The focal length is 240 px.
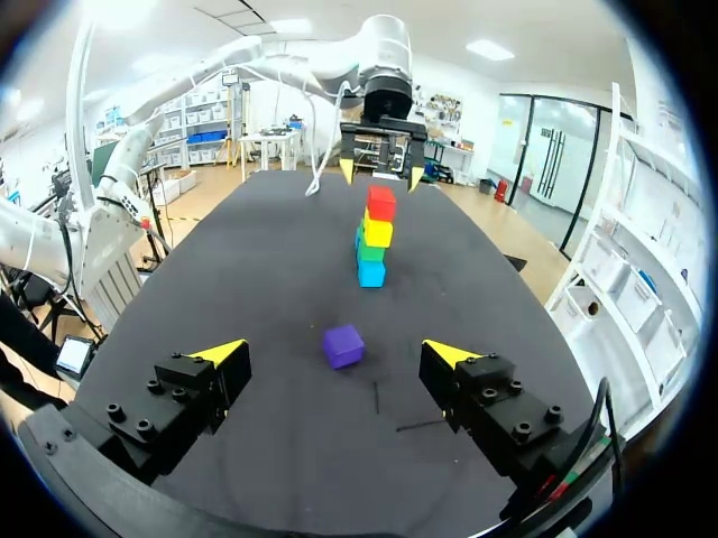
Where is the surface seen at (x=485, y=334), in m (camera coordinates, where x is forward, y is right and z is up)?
(0.264, 0.187, -0.098)

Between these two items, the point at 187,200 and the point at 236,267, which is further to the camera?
the point at 187,200

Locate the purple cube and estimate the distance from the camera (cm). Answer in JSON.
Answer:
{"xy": [343, 345], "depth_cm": 21.0}

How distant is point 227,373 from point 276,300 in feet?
0.695

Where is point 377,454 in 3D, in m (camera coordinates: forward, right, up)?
(0.147, 0.028, -0.162)

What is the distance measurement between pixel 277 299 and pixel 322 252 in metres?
0.127

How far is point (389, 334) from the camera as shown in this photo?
0.261 m

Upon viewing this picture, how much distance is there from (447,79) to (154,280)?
5.310m

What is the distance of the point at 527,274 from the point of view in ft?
6.071

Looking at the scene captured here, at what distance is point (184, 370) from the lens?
0.200 feet

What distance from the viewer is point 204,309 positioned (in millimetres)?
258

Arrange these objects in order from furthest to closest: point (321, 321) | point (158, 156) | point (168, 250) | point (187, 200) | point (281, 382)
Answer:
point (158, 156), point (187, 200), point (168, 250), point (321, 321), point (281, 382)

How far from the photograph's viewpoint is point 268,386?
0.194 m

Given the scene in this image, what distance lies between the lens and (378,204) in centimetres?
28.9

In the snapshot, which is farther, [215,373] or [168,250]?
[168,250]

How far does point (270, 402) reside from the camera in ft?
0.591

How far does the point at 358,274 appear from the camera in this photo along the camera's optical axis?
0.352 metres

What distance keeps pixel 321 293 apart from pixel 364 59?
0.384m
